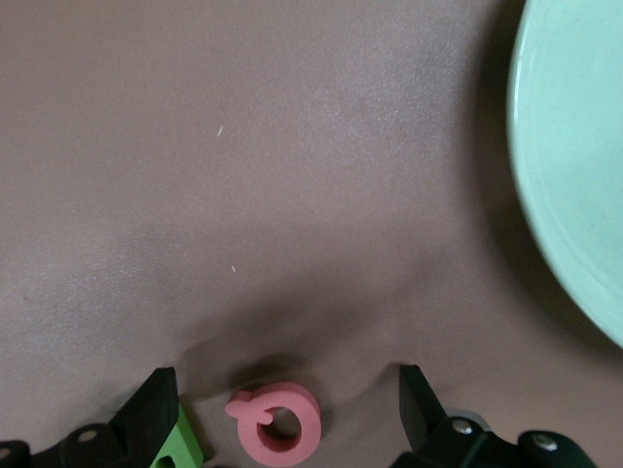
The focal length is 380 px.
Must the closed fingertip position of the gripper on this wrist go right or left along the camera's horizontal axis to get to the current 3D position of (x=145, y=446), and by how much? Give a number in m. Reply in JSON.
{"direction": "left", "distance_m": 0.043}

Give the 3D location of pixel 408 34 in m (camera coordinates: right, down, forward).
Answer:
(0.035, -0.074, 0.138)

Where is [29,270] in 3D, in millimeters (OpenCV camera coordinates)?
(-113, 14, 148)

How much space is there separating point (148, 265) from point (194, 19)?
94 millimetres

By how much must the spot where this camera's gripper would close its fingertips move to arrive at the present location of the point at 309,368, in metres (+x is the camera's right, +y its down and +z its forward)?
(0.009, -0.007, -0.013)

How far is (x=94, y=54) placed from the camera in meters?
0.139

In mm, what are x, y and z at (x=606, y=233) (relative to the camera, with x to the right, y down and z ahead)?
(108, -1, 138)

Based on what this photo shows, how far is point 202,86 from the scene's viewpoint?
0.460ft

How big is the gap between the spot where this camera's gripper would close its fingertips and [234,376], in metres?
0.025

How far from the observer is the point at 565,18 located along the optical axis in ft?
0.431

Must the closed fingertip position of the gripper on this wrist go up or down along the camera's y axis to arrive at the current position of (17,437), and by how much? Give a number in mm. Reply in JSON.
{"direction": "down", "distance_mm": 24}

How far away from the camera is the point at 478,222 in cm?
14.3

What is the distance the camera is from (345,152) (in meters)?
0.142

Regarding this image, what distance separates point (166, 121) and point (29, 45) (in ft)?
0.190

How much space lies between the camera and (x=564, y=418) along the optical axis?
0.494ft

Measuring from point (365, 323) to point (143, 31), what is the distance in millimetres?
139

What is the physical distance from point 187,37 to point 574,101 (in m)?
0.143

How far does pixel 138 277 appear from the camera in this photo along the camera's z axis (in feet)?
0.484

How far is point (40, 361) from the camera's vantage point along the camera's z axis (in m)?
0.152

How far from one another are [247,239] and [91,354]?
7.9cm

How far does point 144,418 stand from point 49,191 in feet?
0.306

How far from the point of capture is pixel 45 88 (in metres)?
0.141
